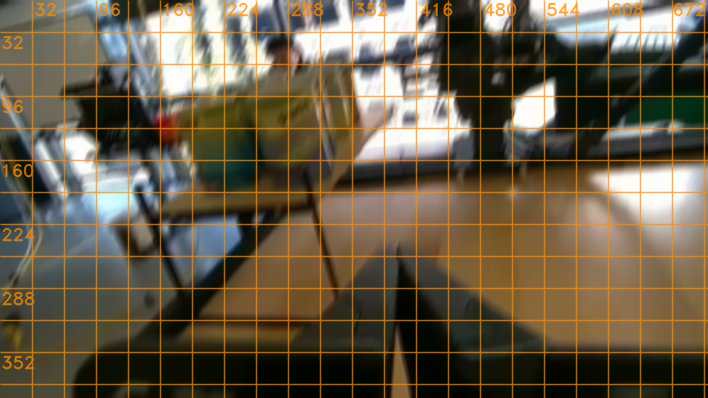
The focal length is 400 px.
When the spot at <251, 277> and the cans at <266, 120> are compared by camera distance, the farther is the spot at <251, 277>.
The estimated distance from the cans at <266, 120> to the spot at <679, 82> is 96.3 centimeters.
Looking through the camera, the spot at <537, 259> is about 46.5 centimeters away.
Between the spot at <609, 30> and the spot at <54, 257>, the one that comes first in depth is the spot at <609, 30>.
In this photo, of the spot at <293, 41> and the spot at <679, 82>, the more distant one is the spot at <293, 41>.
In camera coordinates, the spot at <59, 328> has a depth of 214.2 centimeters.
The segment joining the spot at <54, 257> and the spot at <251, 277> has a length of 336.3 centimeters.
